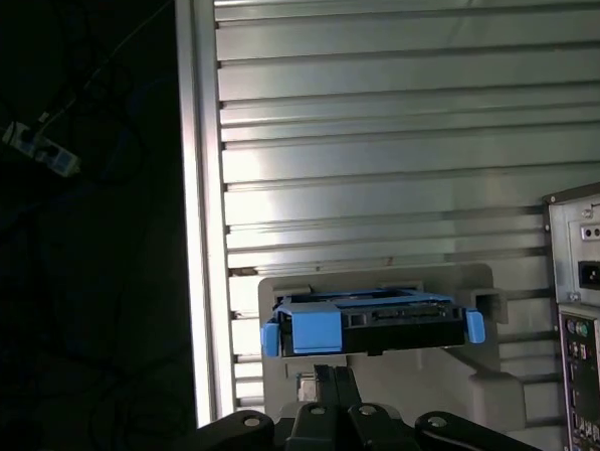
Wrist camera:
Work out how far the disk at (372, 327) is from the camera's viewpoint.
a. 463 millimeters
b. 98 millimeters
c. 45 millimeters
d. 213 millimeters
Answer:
d.
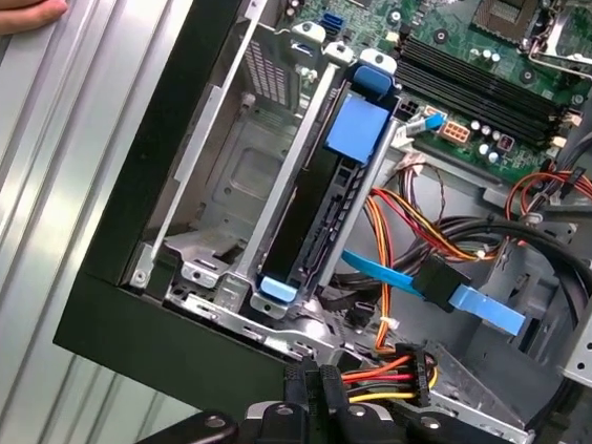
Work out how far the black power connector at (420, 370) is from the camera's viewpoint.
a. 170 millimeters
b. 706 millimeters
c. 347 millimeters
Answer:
a.
